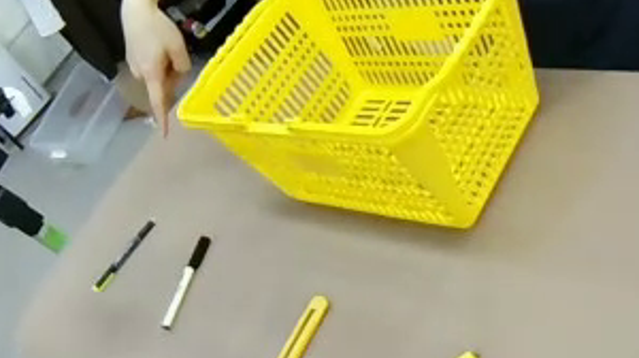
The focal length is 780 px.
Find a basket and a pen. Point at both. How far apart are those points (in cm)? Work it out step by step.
Basket: at (375, 88), depth ≈ 100.1 cm
Pen: at (201, 252), depth ≈ 97.9 cm
Gap in the image plane ≈ 31.2 cm
Depth gap = 100.1 − 97.9 = 2.2 cm
Distance = √(gap in the image plane² + depth gap²) = √(31.2² + 2.2²) = 31.3 cm
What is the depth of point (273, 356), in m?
0.807
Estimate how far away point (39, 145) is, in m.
3.491
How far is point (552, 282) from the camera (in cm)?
71.0
